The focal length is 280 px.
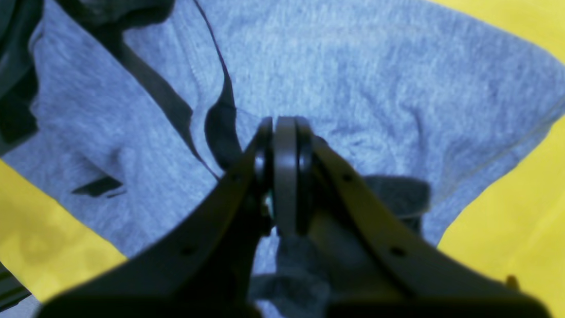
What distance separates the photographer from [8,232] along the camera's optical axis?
0.688 ft

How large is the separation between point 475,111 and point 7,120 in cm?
28.2

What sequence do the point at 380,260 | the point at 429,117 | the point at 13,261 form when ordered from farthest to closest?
the point at 13,261 > the point at 429,117 > the point at 380,260

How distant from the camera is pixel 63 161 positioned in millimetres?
172

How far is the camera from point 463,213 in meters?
0.17

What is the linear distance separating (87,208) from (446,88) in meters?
0.22

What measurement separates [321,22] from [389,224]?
140mm

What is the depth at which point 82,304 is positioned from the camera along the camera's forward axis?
3.9 centimetres

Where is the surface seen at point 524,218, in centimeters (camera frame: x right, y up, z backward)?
(14.7, -3.6, -16.8)

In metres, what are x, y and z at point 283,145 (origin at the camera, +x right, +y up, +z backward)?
(0.000, 0.004, -0.093)

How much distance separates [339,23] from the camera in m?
0.17

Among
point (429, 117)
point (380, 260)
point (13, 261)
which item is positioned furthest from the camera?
point (13, 261)

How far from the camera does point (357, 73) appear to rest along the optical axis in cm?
16.3

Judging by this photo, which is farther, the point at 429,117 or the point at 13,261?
the point at 13,261

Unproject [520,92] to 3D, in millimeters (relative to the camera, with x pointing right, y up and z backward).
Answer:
(127, 35, -146)

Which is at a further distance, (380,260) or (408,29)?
(408,29)

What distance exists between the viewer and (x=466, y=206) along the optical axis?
17.2cm

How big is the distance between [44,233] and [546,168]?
0.34 meters

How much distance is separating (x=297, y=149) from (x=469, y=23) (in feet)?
0.43

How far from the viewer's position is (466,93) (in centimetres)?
15.2

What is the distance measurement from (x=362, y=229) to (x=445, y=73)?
0.13 metres

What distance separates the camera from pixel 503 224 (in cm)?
17.0
